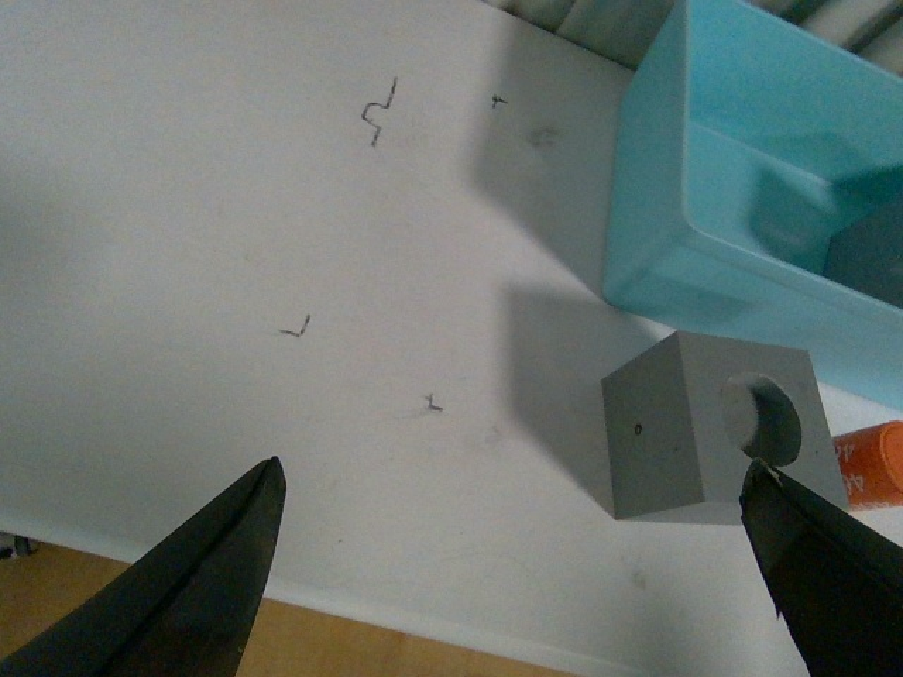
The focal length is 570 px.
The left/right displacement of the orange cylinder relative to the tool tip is 23 cm right.
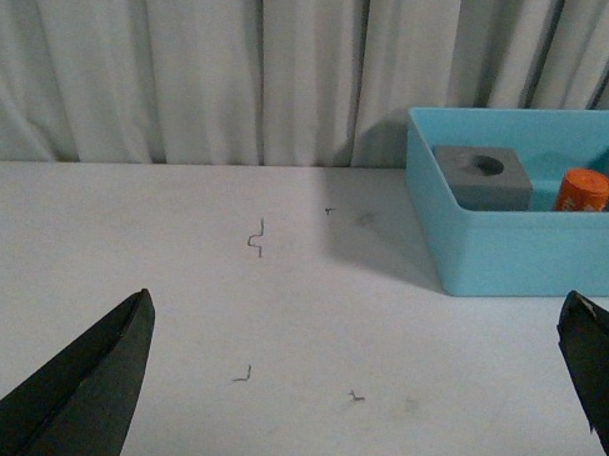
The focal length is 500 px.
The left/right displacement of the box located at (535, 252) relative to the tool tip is 20 cm right.
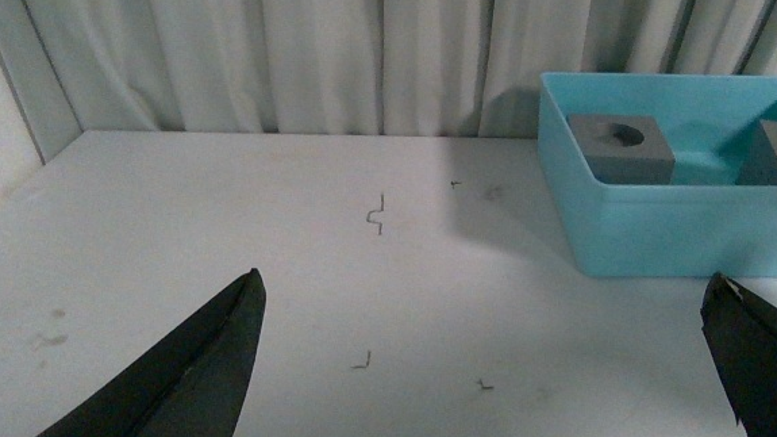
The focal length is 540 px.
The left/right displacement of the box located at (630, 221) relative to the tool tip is 16 cm right.
